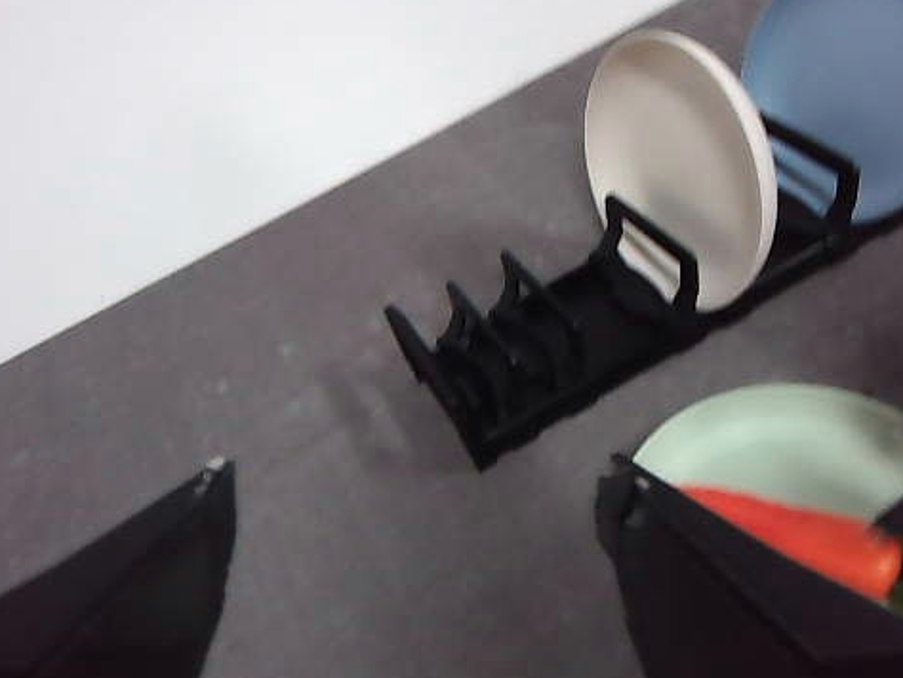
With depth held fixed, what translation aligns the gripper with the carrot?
Right by 217 millimeters and down by 200 millimeters
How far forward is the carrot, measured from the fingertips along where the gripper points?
About 264 millimeters
